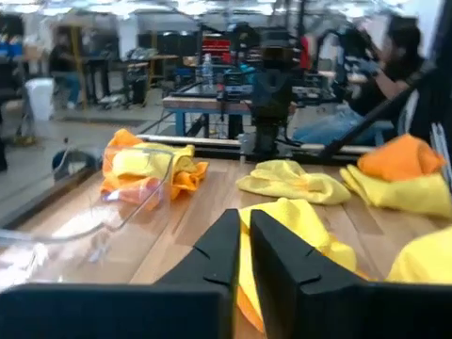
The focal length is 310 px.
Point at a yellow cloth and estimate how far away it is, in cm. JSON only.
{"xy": [279, 179], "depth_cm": 59.2}
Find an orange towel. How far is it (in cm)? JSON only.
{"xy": [404, 160], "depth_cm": 54.6}
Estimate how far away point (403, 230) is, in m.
0.464
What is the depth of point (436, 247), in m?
0.346
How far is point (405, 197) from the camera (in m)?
0.509
